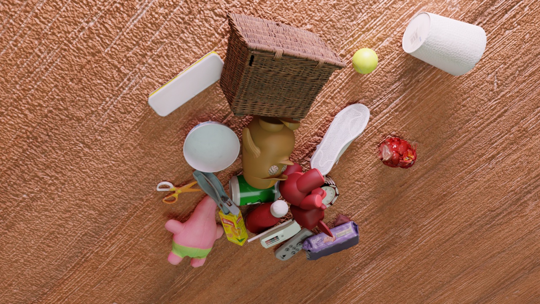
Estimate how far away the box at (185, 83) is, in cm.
94.4
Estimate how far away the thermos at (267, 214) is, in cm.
111.7
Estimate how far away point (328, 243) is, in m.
1.295
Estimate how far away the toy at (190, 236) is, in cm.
115.7
